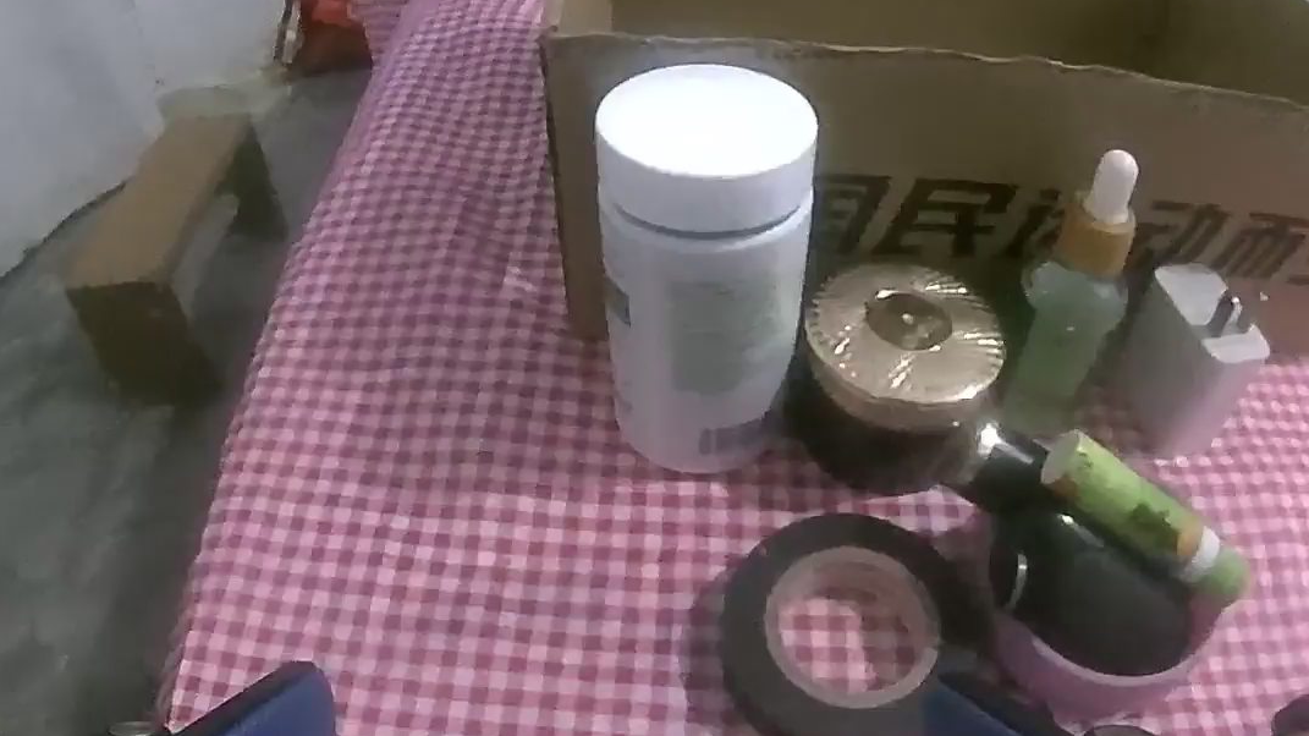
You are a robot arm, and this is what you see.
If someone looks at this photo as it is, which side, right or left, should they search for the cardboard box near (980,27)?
right
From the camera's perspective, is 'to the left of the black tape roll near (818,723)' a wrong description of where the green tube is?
yes
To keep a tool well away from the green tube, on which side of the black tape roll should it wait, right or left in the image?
left
